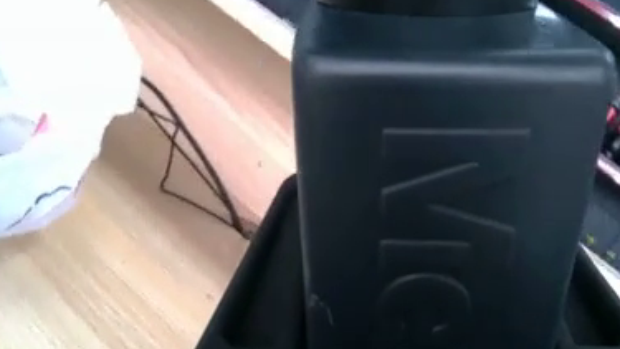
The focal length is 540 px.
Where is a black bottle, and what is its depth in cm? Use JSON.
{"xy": [452, 101], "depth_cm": 5.5}
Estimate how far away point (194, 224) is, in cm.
46.0
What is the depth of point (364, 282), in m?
0.067
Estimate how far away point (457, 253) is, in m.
0.064
